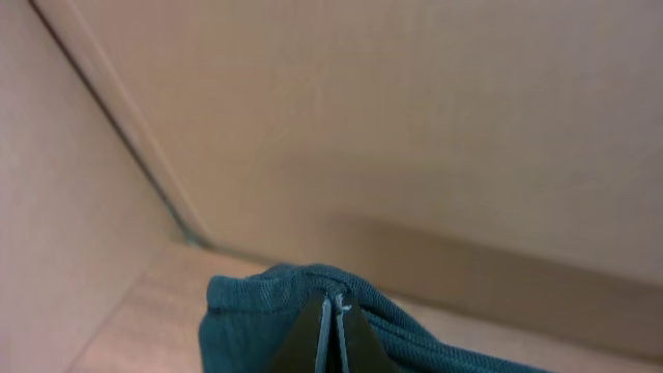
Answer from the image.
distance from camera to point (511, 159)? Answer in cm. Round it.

33 cm

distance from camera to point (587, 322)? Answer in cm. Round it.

50 cm

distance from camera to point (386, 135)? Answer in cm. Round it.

35 cm

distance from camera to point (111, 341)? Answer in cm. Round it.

57 cm

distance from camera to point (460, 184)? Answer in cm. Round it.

37 cm

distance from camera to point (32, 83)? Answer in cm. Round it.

41 cm

